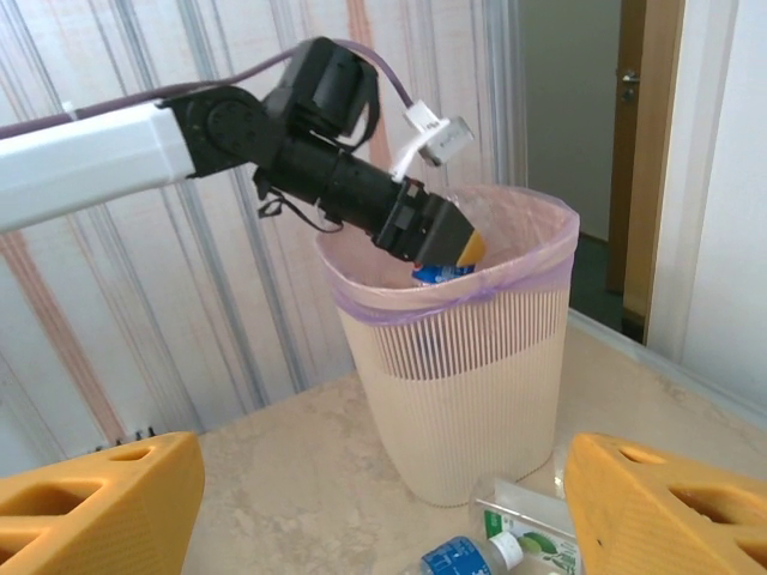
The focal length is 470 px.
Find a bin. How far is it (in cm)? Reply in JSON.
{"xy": [456, 383], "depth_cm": 45.1}
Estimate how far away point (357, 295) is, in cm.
42.3
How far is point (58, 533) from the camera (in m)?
0.058
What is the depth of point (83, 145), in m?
0.308
